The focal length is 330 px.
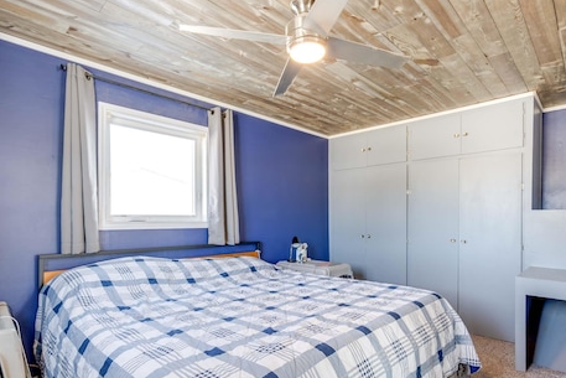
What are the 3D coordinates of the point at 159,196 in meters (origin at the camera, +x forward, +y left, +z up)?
(3.16, 1.13, -0.09)

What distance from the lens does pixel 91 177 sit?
103 inches

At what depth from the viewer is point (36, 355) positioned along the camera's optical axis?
227 centimetres

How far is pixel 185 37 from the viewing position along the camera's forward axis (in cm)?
233

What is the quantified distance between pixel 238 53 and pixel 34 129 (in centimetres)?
153

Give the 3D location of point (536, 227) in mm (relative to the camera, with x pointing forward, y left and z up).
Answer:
(2853, -2340, -357)

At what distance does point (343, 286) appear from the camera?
2.44 meters

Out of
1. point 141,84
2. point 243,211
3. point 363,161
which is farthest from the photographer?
point 363,161

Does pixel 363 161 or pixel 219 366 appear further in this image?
pixel 363 161

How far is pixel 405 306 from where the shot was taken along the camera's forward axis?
1880mm

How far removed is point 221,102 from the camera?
3592 millimetres

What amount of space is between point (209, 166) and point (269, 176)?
0.87 m

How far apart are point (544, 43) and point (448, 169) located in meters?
1.57

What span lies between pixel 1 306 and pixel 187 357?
163 cm

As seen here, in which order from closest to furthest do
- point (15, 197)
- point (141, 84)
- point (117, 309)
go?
point (117, 309)
point (15, 197)
point (141, 84)

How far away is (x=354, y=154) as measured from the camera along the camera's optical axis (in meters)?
4.57

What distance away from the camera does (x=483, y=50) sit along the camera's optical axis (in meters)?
2.36

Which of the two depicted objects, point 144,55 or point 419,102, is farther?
point 419,102

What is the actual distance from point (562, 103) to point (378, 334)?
3.39 metres

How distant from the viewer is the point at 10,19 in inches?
88.5

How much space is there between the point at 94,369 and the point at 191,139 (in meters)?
2.40

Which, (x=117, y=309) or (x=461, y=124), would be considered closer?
(x=117, y=309)

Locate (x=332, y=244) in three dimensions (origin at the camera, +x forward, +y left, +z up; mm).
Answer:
(4714, -736, -825)
